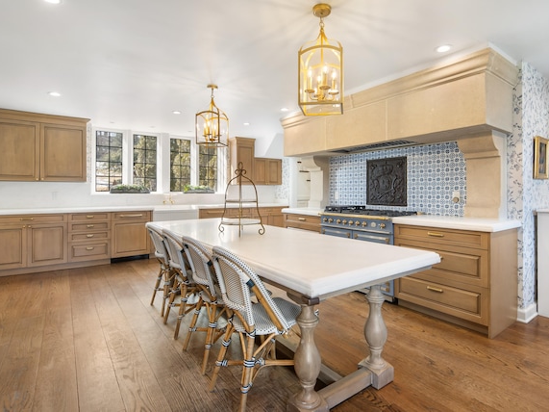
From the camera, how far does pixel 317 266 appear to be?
147cm

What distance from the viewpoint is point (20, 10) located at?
2162mm

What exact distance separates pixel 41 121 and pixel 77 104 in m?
0.94

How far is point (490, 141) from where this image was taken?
108 inches

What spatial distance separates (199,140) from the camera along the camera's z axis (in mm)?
3345

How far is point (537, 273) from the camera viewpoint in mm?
2938

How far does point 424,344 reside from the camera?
93.2 inches

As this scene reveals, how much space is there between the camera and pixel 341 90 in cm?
190

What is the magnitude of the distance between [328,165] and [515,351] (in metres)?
3.20

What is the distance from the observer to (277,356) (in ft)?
7.40

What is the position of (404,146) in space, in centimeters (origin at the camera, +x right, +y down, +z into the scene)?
(153, -70, 370)

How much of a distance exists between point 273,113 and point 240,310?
3.65 metres

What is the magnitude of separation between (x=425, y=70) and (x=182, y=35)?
2.14m

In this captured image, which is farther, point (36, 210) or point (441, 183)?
point (36, 210)

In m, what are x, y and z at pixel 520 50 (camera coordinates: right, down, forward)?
(2.05, -1.29, 2.58)

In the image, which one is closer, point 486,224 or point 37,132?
point 486,224

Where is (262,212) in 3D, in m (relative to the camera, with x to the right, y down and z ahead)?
(-0.23, 0.13, 6.62)

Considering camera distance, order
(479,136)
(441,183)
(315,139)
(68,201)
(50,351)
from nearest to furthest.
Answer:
(50,351), (479,136), (441,183), (315,139), (68,201)

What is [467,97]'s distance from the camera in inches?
103

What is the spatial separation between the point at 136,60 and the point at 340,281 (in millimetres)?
2738

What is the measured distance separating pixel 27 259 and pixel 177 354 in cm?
361

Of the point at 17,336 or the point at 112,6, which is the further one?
the point at 17,336

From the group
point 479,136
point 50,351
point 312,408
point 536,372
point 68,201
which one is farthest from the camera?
point 68,201
